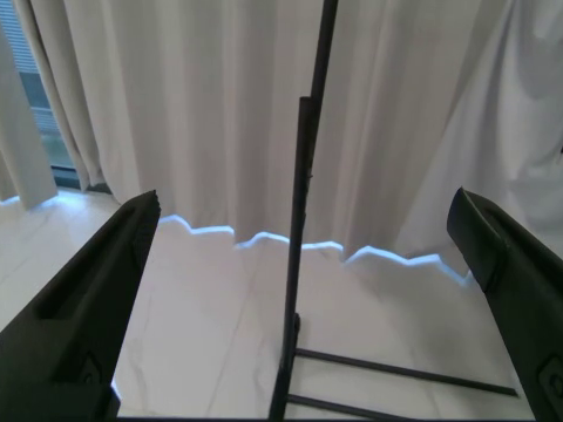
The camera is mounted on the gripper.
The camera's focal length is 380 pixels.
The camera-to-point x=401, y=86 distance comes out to 1.2 m.
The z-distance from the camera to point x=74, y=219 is 1.5 m.
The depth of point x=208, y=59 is 1.2 m.
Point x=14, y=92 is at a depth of 1.4 m.
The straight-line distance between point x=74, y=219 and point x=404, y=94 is 1.3 m.
